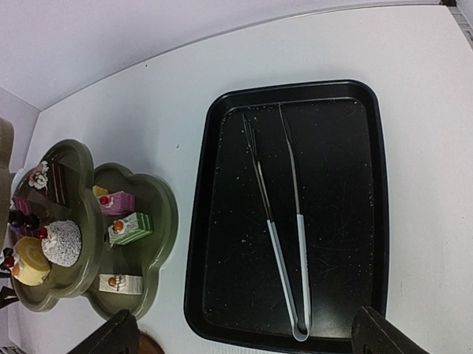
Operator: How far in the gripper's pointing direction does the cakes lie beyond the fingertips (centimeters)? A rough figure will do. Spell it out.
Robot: fourteen centimetres
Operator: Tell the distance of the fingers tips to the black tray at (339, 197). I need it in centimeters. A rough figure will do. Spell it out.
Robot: twenty-five centimetres
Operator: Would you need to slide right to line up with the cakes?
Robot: no
